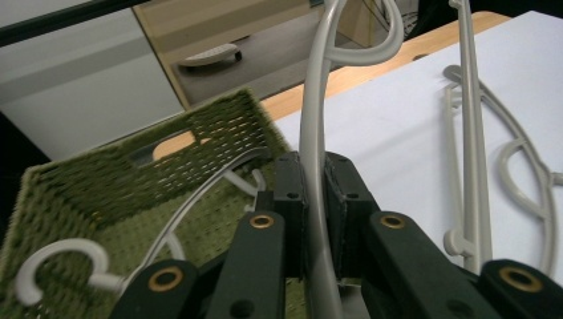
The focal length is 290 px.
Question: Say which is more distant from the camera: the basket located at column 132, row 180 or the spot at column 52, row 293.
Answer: The basket located at column 132, row 180

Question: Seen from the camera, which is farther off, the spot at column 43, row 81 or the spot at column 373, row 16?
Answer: The spot at column 373, row 16

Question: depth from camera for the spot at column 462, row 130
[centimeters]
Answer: 39.9 cm

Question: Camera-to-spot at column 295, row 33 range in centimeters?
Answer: 207.0 cm

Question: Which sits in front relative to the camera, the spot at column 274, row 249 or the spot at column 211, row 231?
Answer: The spot at column 274, row 249

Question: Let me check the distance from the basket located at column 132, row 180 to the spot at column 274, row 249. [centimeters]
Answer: 34.5 cm

